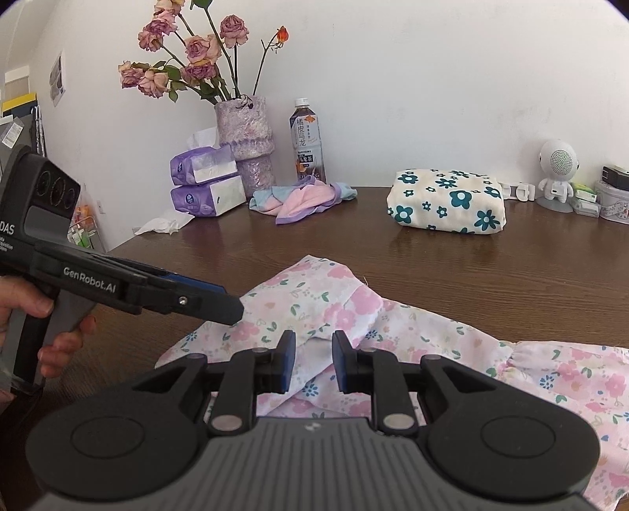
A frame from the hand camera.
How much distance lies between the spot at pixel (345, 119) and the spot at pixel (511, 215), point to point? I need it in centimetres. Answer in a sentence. I get 39.7 cm.
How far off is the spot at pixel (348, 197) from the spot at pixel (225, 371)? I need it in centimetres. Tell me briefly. About 49.0 cm apart.
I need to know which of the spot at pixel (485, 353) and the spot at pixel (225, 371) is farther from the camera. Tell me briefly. Looks like the spot at pixel (485, 353).
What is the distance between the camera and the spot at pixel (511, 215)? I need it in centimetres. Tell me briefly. 40.0 cm or so.
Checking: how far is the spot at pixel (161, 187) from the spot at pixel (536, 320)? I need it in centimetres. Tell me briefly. approx 118.0 cm
